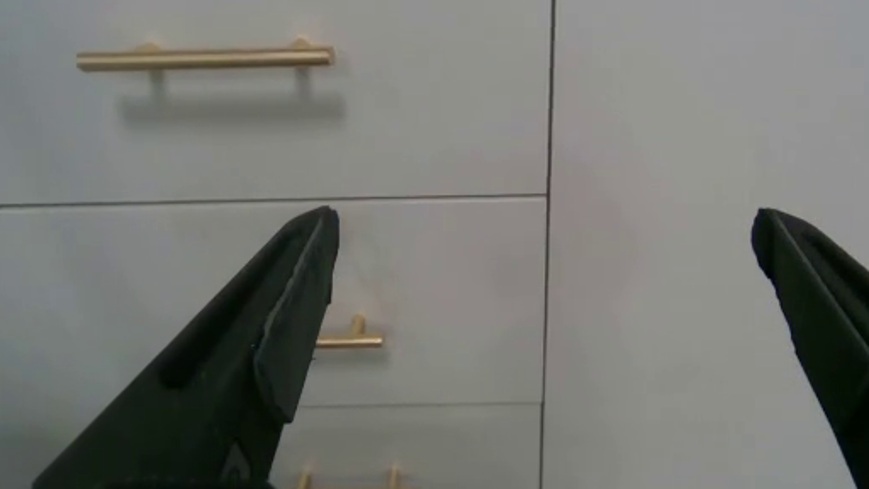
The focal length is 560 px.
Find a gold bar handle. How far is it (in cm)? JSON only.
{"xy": [358, 340], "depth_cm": 46.9}
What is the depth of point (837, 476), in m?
0.65
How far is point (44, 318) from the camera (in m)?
0.47
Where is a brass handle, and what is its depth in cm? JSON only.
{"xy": [297, 56], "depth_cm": 32.9}
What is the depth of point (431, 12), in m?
0.33
